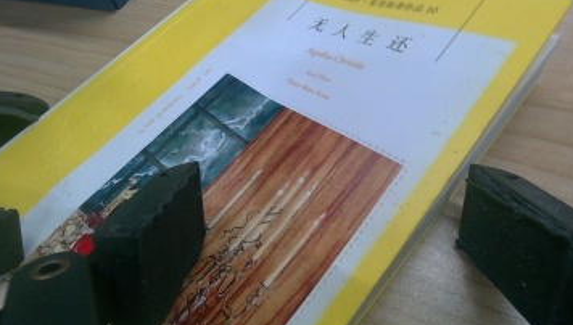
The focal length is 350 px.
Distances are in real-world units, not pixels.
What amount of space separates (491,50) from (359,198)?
67mm

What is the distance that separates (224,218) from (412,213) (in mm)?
51

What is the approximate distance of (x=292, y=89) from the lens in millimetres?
125

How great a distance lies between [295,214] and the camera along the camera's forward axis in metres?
0.093

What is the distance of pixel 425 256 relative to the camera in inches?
4.09

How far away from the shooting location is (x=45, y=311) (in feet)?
0.171

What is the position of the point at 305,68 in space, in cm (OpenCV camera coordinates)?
(0.7, -3.5, 12.9)

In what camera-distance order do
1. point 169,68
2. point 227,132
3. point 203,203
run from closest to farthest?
point 203,203, point 227,132, point 169,68

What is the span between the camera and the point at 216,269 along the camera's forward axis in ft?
0.286

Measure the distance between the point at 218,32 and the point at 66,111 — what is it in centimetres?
7.0

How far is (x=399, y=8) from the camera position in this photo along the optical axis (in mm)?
130

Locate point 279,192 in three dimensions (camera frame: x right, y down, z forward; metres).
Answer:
(-0.002, 0.008, 0.095)

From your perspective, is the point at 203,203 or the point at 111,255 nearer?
the point at 111,255

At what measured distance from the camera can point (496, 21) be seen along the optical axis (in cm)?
11.3

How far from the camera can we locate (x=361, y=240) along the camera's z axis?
93 millimetres

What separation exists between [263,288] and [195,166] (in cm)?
3.7

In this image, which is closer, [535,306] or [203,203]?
[535,306]

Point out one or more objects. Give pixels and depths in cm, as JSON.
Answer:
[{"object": "book", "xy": [348, 108], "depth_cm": 9.9}]
